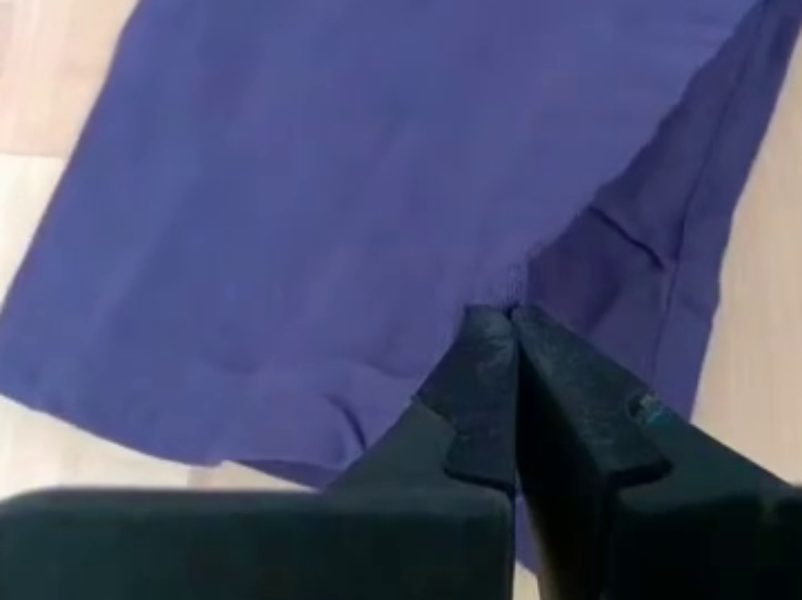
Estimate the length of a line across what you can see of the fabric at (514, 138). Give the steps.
Physical size ≈ 21.5 cm
Endpoints: (131, 18), (731, 206)
Apparent size = √((731 - 131)² + (206 - 18)²) = 629 px
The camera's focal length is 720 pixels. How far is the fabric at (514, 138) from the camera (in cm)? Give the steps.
Distance = focal length · physical size / apparent size = 720 · 21.5 / 629 = 24.6 cm
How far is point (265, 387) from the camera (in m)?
0.224
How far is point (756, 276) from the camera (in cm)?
23.6
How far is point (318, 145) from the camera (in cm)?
23.8
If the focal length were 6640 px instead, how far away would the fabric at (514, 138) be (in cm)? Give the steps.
Distance = focal length · physical size / apparent size = 6640 · 21.5 / 629 = 227.0 cm
